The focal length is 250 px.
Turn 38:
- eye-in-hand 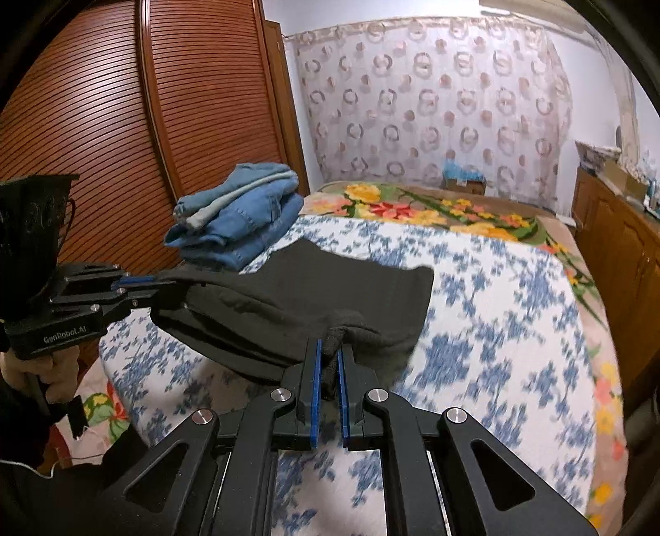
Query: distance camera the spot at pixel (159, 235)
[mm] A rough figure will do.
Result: 816
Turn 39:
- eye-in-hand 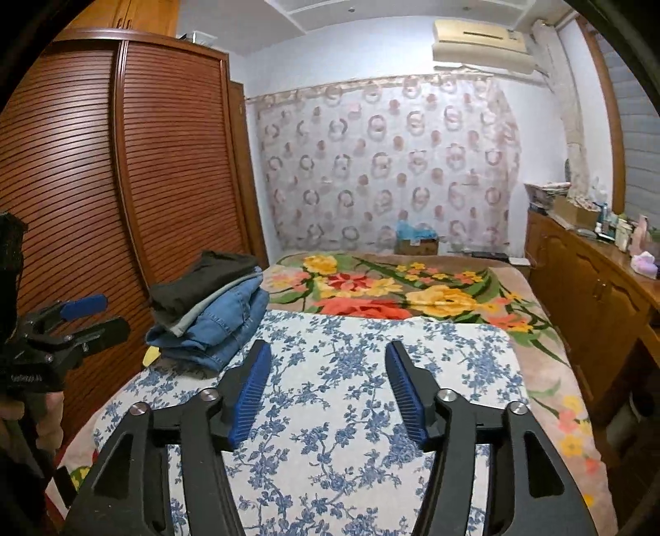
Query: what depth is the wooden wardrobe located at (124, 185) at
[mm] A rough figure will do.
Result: 677
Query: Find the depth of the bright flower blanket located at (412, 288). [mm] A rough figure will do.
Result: 1137
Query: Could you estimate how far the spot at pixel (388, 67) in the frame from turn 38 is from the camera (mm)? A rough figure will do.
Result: 1384
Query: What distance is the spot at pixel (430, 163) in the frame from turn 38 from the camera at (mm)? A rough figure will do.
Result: 1739
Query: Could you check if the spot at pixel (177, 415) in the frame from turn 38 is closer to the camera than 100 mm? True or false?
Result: False.
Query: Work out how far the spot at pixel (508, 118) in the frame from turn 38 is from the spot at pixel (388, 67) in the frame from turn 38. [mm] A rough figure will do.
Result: 957
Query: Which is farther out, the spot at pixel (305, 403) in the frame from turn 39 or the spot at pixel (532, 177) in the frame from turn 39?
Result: spot at pixel (532, 177) in the frame from turn 39
